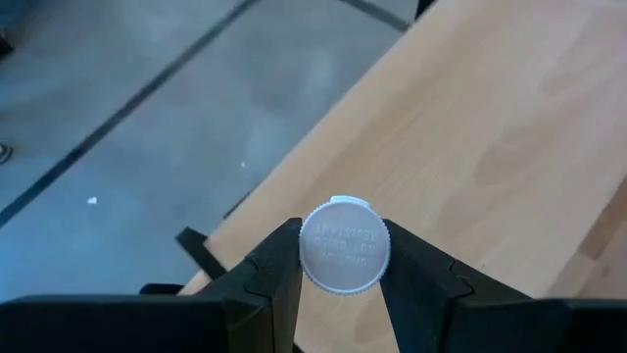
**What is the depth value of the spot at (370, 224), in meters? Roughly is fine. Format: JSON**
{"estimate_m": 0.09}

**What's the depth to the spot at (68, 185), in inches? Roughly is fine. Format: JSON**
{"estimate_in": 59}

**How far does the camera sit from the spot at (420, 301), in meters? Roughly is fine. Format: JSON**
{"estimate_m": 0.07}

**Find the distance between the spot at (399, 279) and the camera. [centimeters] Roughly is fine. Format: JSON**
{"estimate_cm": 8}

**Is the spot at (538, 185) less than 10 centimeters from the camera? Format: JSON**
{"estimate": false}

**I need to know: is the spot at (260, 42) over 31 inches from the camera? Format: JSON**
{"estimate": true}

